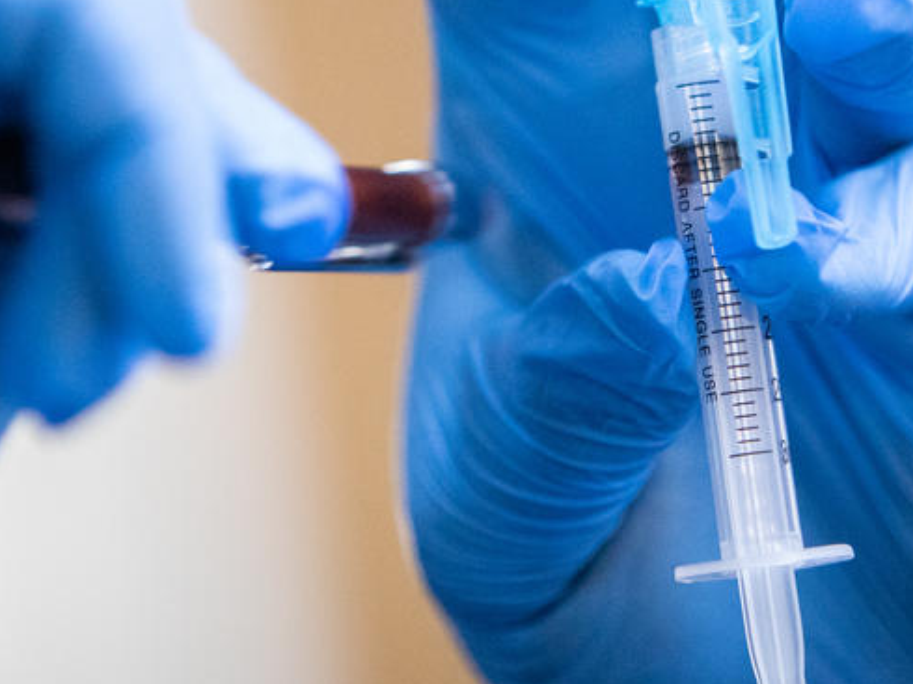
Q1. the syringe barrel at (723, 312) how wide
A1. 0.9 cm

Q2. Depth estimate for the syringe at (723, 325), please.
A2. 31.1 cm

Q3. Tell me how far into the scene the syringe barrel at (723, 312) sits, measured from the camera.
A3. 31.2 cm

